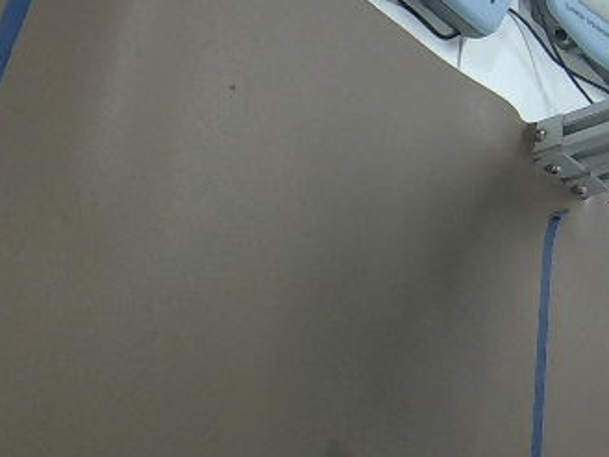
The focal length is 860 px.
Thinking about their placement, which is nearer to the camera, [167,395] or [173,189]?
[167,395]

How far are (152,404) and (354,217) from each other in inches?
6.85

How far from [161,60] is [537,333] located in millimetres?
316

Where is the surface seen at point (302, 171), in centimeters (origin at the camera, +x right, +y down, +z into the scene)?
(-0.1, -3.1, 47.5)

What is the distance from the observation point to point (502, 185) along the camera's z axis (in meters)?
0.603

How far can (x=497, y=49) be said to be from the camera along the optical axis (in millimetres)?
845

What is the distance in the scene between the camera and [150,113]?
1.350ft

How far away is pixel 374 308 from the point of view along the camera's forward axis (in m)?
0.489

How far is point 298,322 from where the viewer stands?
0.446 metres

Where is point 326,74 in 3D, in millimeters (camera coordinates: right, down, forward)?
(13, -89, 507)

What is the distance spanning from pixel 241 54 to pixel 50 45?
116 mm

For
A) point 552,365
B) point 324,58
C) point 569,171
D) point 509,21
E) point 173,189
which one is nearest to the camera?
point 173,189

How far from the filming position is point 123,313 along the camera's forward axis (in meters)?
0.375

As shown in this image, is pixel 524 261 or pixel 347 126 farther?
pixel 524 261

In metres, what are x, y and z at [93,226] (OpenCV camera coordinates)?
(-0.093, -0.001, 0.375)

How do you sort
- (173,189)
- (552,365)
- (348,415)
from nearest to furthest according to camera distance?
1. (173,189)
2. (348,415)
3. (552,365)

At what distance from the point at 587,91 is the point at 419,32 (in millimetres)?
268

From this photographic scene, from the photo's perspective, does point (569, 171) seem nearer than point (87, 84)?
No

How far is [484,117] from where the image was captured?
0.606 m

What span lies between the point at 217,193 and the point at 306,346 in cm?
9.2

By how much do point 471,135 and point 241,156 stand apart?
20.4 centimetres

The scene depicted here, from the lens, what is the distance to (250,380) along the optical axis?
41.6 centimetres

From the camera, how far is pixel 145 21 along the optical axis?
42.3 cm
